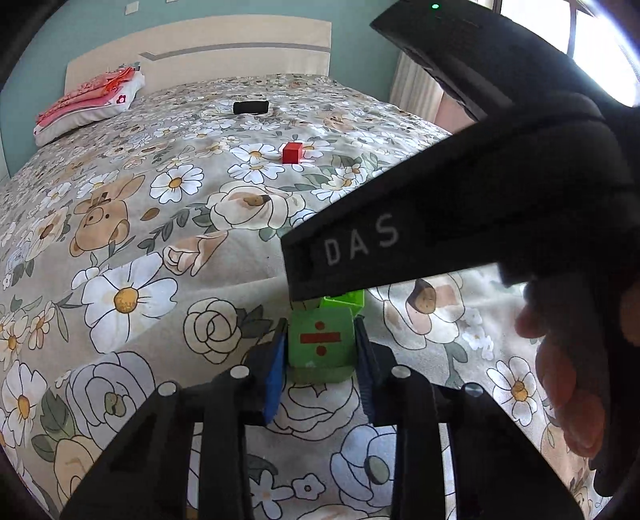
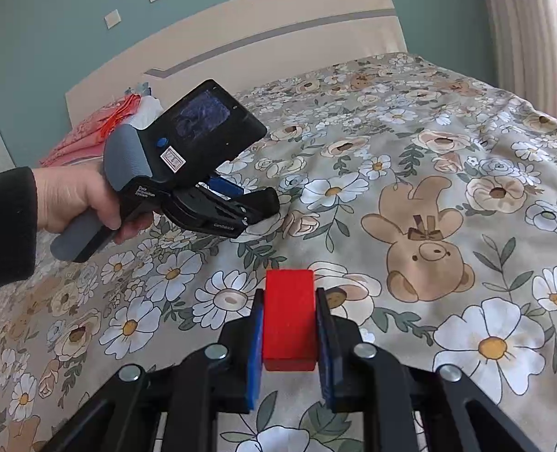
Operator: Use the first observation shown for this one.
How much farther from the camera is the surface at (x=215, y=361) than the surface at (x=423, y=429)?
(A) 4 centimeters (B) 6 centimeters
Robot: B
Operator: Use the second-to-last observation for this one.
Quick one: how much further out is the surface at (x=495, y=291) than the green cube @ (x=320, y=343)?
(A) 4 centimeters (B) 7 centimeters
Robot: B
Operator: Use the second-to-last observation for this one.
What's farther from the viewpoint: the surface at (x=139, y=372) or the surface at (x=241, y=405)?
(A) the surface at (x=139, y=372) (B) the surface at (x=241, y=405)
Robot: A
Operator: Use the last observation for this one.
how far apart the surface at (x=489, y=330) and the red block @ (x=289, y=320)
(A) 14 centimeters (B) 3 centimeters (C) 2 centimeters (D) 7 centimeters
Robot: A
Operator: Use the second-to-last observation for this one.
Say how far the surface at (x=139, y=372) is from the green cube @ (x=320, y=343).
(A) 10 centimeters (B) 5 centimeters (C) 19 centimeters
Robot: A
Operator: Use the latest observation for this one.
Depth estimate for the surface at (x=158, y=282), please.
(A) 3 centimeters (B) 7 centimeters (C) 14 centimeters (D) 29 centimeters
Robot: D
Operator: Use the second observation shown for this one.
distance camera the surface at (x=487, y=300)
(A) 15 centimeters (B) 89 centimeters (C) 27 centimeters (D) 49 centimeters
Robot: A
